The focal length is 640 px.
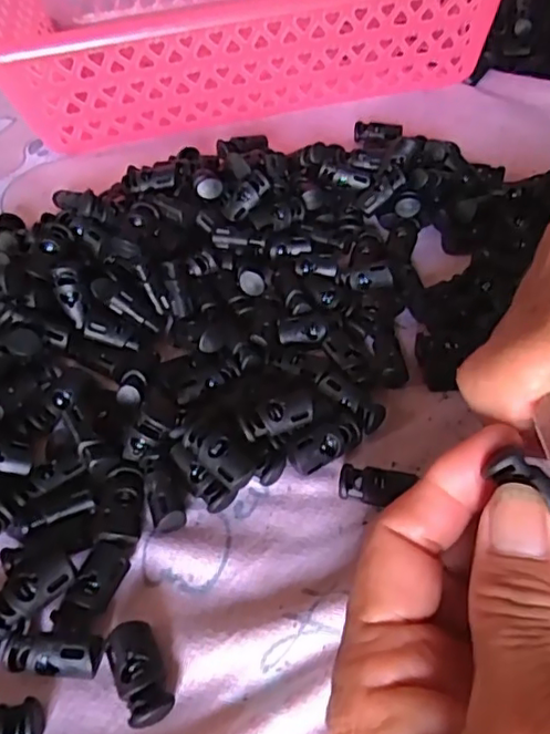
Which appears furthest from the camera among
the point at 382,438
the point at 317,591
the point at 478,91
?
the point at 478,91

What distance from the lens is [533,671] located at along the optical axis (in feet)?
0.44

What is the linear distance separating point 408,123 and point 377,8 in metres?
0.07

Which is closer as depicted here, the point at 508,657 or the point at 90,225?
the point at 508,657

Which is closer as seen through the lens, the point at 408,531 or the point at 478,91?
the point at 408,531

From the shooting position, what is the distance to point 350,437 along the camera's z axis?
240 millimetres

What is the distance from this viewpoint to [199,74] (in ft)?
1.08

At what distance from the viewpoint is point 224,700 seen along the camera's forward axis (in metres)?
0.20

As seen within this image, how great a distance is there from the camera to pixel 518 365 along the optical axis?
0.560 ft

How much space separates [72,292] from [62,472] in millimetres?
76

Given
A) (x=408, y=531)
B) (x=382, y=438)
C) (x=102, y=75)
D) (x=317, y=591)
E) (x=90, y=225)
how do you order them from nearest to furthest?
1. (x=408, y=531)
2. (x=317, y=591)
3. (x=382, y=438)
4. (x=90, y=225)
5. (x=102, y=75)

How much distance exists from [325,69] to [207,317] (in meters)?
0.16

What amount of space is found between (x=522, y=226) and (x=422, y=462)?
13.8 cm

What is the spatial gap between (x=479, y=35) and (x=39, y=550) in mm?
327

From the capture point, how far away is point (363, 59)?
0.34 m

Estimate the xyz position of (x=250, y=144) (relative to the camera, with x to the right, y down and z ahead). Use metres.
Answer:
(-0.013, -0.119, 0.336)

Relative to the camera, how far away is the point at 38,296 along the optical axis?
0.27m

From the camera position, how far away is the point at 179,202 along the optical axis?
0.29 meters

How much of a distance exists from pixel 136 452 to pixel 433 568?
0.11 metres

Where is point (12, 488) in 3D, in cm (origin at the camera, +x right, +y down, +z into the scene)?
(-9.2, 4.2, 23.5)

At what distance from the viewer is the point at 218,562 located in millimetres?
221

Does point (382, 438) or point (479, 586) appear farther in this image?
point (382, 438)

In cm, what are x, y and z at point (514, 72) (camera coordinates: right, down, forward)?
(14.8, -18.2, 37.9)
